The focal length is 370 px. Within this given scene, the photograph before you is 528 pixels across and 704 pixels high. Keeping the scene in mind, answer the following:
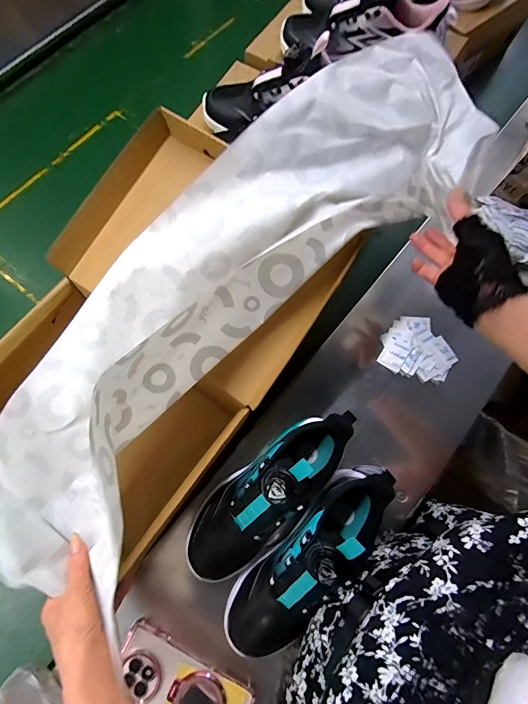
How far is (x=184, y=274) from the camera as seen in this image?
41.2 cm

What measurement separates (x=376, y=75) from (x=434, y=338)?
1.122 ft

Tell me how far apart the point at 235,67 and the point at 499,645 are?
2.516ft

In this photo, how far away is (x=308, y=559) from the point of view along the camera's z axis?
14.53 inches

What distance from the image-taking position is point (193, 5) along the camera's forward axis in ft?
3.449

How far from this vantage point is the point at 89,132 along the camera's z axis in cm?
70.7

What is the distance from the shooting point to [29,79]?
2.612 ft

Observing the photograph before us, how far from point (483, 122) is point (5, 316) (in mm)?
709

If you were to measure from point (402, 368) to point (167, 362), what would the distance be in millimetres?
344

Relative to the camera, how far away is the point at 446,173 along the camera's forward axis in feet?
1.442

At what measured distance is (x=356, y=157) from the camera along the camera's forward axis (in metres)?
0.454

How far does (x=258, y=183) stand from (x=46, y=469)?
0.405m

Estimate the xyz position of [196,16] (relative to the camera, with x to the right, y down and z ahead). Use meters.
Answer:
(-0.191, -0.916, 1.069)

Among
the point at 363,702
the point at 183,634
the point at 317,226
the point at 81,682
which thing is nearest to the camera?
the point at 363,702

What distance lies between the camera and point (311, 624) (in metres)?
0.378

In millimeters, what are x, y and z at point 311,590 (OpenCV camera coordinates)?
(49, 254, 375)

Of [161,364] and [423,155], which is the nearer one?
[161,364]

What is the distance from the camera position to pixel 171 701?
1.258 ft

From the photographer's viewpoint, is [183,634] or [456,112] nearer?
[456,112]

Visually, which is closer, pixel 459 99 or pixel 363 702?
pixel 363 702

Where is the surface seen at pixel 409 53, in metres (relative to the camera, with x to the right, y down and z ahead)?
(0.172, -0.357, 0.478)

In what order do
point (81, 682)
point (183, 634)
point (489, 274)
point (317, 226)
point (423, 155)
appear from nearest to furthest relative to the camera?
point (81, 682), point (489, 274), point (317, 226), point (423, 155), point (183, 634)

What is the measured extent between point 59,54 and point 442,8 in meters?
0.747
